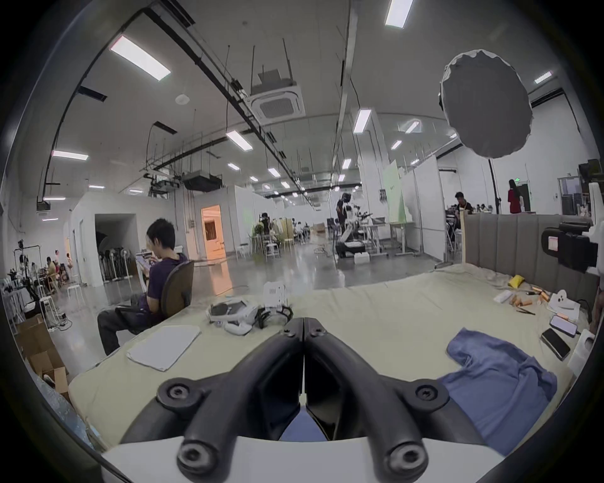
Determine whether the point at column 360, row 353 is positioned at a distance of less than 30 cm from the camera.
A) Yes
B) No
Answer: B
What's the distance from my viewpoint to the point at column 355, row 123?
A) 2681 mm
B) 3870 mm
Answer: B
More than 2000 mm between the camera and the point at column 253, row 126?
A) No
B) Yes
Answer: B
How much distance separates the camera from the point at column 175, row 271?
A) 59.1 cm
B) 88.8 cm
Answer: B
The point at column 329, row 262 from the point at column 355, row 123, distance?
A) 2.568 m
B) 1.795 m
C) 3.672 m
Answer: C
